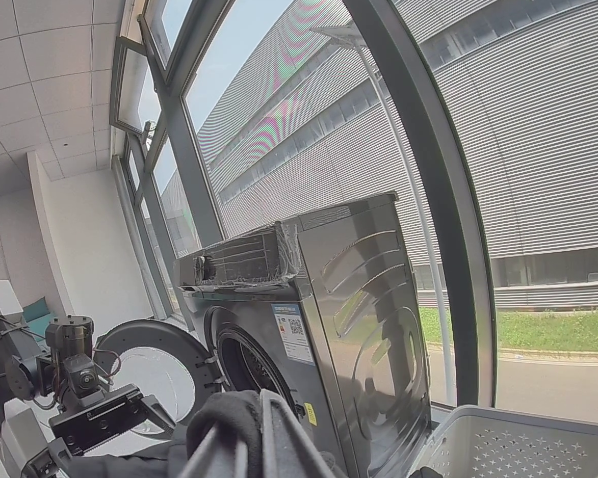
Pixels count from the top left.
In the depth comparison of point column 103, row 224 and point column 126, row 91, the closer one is point column 126, row 91.
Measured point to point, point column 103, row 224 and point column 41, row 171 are 1.35 meters apart.
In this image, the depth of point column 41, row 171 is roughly 2.72 meters.
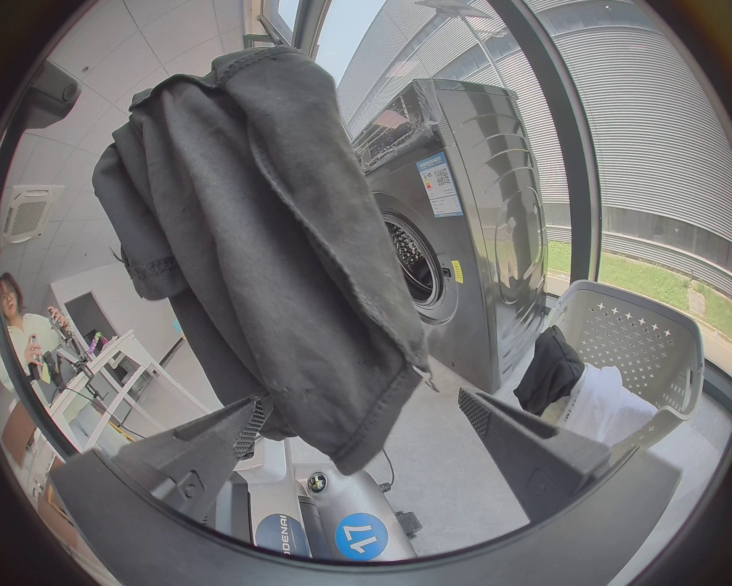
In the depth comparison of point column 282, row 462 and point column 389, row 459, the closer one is point column 282, row 462.
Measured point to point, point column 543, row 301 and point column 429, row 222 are 0.58 meters apart.
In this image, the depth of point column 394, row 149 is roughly 0.32 meters.
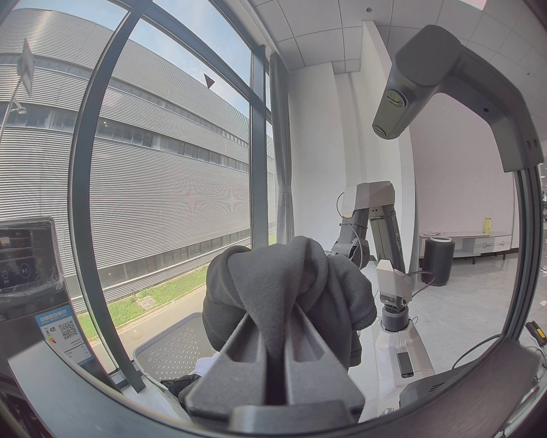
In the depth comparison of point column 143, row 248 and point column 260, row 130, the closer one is point column 143, row 248.
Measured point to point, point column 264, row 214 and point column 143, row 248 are 1.14 meters apart.
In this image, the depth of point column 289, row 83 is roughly 1.97 meters.
